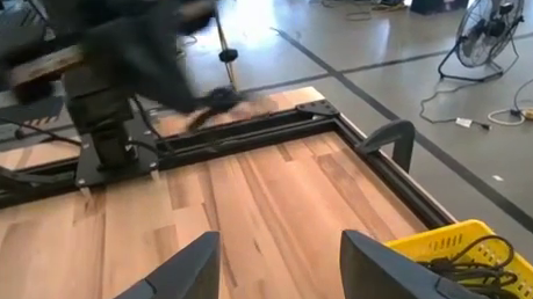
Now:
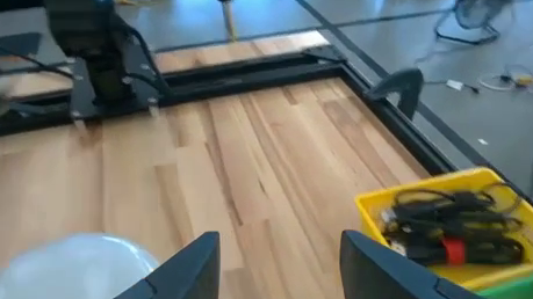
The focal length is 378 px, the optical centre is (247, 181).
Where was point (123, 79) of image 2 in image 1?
[125, 146]
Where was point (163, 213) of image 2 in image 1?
hidden
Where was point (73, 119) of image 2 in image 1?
[79, 187]
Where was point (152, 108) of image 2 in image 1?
[153, 172]
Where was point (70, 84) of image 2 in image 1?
[78, 152]
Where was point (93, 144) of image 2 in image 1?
[97, 210]
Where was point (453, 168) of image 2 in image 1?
[447, 220]
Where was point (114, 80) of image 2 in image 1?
[117, 147]
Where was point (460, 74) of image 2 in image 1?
[468, 112]
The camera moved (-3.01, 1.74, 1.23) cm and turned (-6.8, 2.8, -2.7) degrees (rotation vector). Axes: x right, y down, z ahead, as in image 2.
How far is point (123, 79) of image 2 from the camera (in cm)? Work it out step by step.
In image 1: (125, 146)
Lens distortion: small
With the camera's turn undone = (125, 146) rotated by (6.8, -2.8, 2.7) degrees = (105, 93)
Parallax in x = 105 - 123 = -18 px
Pixels from centre = 105 - 247 = -142 px
Depth = (focal length * move right - pixels from centre * move ahead) / parallax = (378 * (-3.01) - (-142) * 1.23) / (-18) = (-1137.78 - (-174.66)) / (-18) = -963.12 / (-18) = 53.5 cm
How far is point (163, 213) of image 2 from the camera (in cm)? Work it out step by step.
In image 1: hidden, so can't triangulate
Depth by eye ~ 42.2 cm
